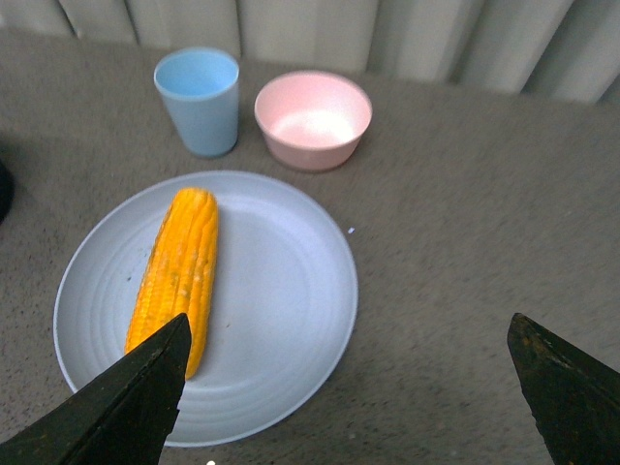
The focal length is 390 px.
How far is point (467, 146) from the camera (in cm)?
44.1
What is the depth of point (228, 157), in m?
0.412
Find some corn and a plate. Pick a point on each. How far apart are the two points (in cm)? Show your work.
Corn: pixel (177, 281), depth ~ 27.0 cm
Plate: pixel (285, 286), depth ~ 32.2 cm
Offset across the image ~ 7.3 cm
Depth offset = 32.2 - 27.0 = 5.2 cm
Straight-line distance = sqrt(offset across the image**2 + depth offset**2) = sqrt(7.3**2 + 5.2**2) = 9.0 cm
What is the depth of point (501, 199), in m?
0.398
